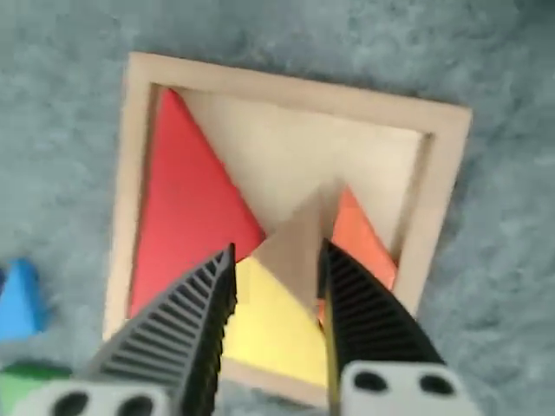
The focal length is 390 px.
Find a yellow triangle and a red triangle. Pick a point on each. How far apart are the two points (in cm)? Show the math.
Yellow triangle: at (273, 317), depth ≈ 15.2 cm
Red triangle: at (186, 209), depth ≈ 15.1 cm
Gap across the image ≈ 5.4 cm
Depth gap = 15.2 - 15.1 = 0.1 cm
Distance = √(gap across the image² + depth gap²) = √(5.4² + 0.1²) = 5.4 cm
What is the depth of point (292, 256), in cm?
14.3
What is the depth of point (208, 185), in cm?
14.8
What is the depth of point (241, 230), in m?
0.149
